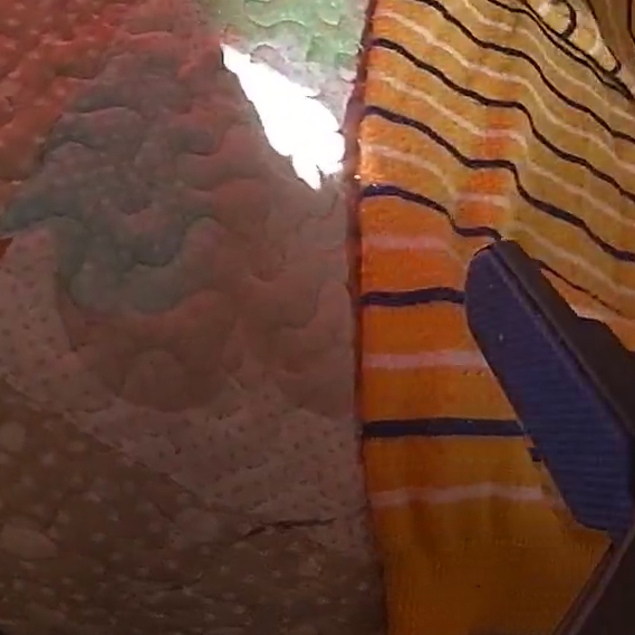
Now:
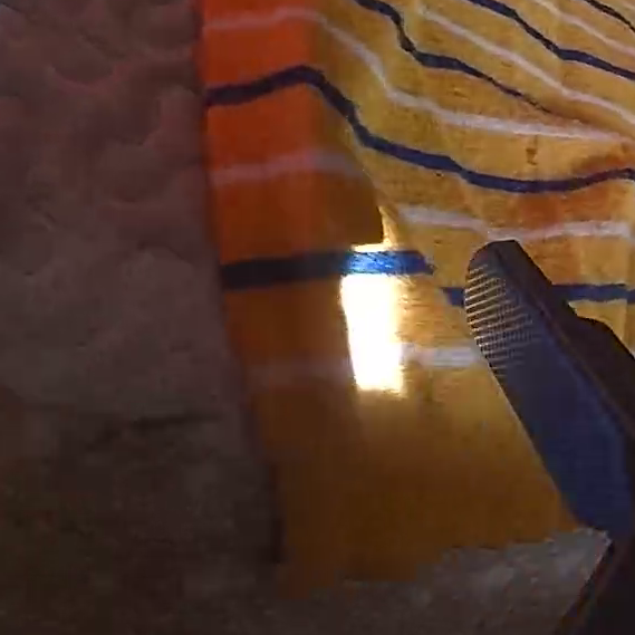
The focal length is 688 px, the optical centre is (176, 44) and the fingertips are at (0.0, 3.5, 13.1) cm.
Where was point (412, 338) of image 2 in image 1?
[496, 479]
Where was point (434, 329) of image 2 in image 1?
[513, 473]
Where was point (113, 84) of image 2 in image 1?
[286, 281]
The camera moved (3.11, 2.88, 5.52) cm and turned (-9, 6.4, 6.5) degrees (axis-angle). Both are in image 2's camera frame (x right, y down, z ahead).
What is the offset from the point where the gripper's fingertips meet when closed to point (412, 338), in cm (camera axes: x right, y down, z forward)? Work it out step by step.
Match in image 1: (496, 479)
Lens distortion: too large to triangulate
Depth by eye ≈ 13.6 cm
Right of the camera ≈ 5.2 cm
Down from the camera ≈ 6.5 cm
Offset = (right, down, depth) - fingertips = (5.2, 6.5, 13.6) - (0.0, 3.5, 13.1) = (5.2, 3.0, 0.5) cm
Between the fingers? no
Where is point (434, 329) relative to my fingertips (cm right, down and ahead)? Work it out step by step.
Match in image 1: (513, 473)
Lens distortion: too large to triangulate
Depth by eye ≈ 13.9 cm
Right of the camera ≈ 5.9 cm
Down from the camera ≈ 6.5 cm
Offset = (right, down, depth) - fingertips = (5.9, 6.5, 13.9) - (0.0, 3.5, 13.1) = (5.9, 3.0, 0.8) cm
Between the fingers? no
